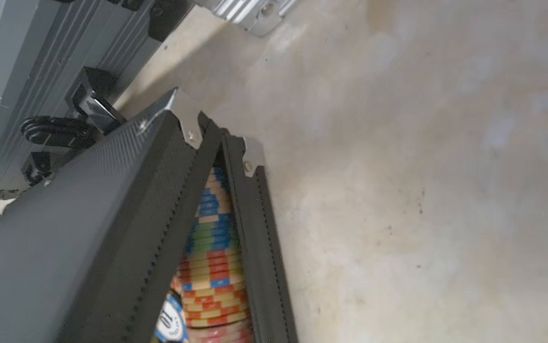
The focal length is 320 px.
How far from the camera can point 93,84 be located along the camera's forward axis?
0.653ft

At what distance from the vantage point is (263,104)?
0.595 ft

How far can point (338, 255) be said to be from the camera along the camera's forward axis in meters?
0.16

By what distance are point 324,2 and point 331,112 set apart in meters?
0.05

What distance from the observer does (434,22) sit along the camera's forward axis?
0.454 feet

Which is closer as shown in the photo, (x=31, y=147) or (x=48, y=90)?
(x=48, y=90)

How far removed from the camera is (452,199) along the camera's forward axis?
0.14 m

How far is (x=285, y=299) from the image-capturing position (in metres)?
0.15

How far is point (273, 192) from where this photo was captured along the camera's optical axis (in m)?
0.18

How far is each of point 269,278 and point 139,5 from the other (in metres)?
0.16

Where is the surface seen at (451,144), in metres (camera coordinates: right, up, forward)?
(0.066, 0.010, 0.137)

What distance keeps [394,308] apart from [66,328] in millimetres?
132

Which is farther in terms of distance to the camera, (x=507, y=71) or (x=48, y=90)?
(x=48, y=90)

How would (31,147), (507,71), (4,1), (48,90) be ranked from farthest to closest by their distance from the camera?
(31,147)
(48,90)
(4,1)
(507,71)

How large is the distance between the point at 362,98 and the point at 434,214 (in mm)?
55

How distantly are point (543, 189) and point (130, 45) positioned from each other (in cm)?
21.7

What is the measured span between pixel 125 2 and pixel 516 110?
18.5cm

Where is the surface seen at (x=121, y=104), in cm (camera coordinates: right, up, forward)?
(-13.5, 5.5, 26.0)

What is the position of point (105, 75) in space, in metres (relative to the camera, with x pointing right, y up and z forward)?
(-0.120, 0.063, 0.208)

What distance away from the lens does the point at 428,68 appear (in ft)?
0.46

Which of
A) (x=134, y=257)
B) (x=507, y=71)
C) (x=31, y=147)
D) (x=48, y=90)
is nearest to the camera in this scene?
(x=134, y=257)

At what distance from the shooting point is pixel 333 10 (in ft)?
0.52

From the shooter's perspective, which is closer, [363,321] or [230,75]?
[363,321]
